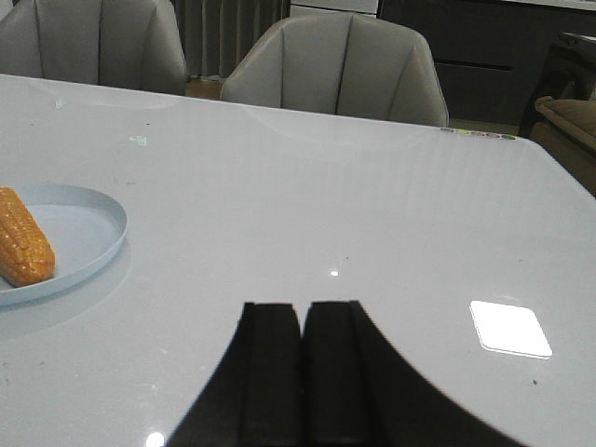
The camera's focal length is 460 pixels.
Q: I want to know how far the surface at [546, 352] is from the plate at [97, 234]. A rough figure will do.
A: About 410 mm.
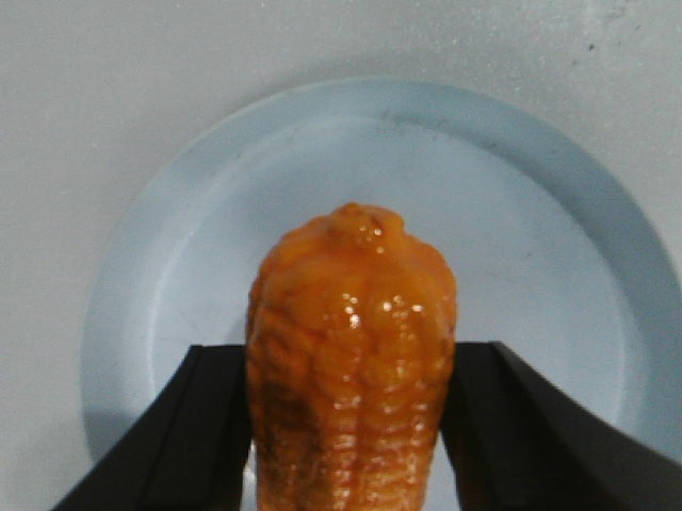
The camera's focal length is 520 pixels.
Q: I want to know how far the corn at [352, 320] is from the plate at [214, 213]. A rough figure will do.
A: About 92 mm.
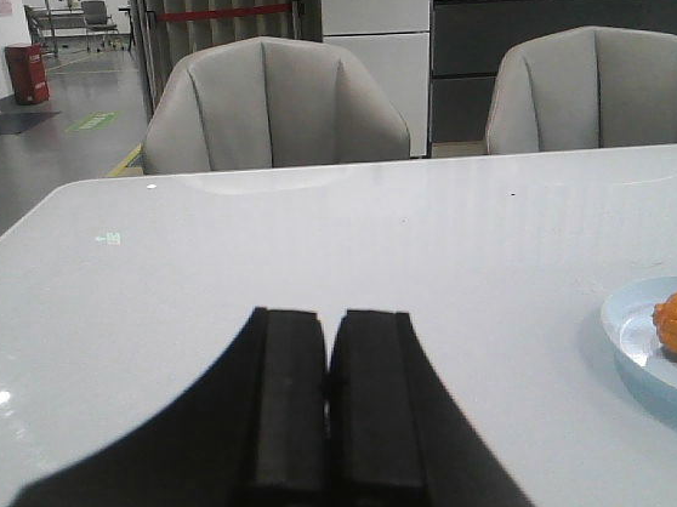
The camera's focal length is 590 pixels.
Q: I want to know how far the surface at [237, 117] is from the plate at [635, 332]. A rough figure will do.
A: About 860 mm.
